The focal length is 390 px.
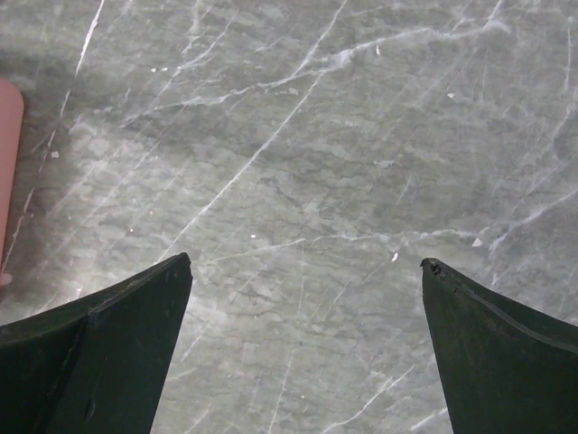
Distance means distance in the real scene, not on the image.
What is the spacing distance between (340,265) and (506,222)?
0.154 meters

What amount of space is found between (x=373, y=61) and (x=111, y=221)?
11.13 inches

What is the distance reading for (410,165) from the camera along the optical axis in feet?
1.135

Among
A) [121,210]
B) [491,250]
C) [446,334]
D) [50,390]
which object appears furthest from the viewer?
[121,210]

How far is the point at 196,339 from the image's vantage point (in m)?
0.368

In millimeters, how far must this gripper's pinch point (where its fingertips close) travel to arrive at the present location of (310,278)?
210

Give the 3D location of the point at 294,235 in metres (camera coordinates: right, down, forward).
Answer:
(0.006, 0.017, 0.357)

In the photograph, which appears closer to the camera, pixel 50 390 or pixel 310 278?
pixel 50 390

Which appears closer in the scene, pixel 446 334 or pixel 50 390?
pixel 50 390

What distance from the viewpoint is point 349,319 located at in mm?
352

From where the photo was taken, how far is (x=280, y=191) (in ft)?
1.177

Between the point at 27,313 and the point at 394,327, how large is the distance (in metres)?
0.343

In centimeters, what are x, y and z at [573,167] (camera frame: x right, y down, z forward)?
(25.5, -4.4, 33.0)

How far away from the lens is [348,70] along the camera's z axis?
1.155 feet

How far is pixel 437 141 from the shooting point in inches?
13.51

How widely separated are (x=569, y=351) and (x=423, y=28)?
353 millimetres

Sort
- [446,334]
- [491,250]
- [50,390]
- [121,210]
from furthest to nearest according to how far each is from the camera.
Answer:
1. [121,210]
2. [491,250]
3. [446,334]
4. [50,390]

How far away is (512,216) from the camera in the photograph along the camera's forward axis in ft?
1.102

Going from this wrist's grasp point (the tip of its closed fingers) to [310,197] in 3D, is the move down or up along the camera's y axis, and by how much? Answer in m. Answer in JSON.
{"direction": "up", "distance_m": 0.036}

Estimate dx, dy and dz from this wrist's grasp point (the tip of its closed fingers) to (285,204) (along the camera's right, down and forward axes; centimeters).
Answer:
(-0.8, -2.9, 20.9)

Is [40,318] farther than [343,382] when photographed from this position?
No

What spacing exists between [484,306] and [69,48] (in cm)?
42.5

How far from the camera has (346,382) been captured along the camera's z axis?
1.156ft

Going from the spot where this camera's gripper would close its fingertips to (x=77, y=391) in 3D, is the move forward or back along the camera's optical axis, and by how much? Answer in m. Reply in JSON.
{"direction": "back", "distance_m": 0.065}

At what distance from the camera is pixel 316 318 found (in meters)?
0.355

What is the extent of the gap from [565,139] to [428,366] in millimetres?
238

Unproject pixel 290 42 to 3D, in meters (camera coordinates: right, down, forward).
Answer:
(0.002, -0.160, 0.358)
